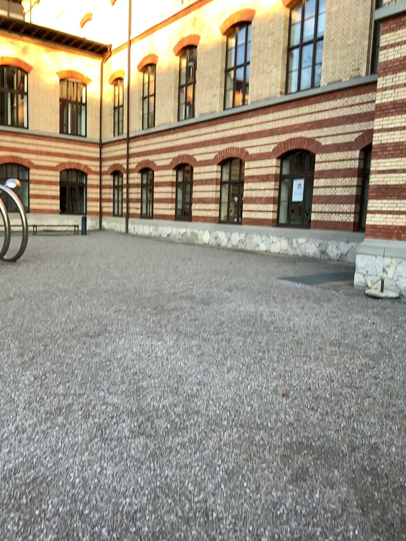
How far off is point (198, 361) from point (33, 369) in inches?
60.1

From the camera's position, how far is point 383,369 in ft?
13.9

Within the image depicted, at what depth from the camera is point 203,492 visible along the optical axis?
247cm

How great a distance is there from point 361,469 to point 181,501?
1.11m

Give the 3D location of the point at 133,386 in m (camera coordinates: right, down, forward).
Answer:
(-0.59, 1.05, 3.85)

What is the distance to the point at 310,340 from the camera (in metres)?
4.90

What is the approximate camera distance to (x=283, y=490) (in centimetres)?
249

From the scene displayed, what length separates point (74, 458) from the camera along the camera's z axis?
2752mm

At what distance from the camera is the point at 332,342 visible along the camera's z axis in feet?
15.9

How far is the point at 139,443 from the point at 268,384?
55.4 inches

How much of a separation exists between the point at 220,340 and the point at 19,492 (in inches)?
109

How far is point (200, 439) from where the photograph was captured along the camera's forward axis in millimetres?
3018

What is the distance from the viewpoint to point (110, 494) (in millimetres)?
2434

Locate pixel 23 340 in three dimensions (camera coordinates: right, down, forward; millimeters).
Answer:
(-1871, 792, 4691)

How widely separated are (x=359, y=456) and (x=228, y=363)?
5.61ft

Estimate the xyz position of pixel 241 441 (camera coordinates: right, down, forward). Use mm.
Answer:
(260, 1184, 2998)

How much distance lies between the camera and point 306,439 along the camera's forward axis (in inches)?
120
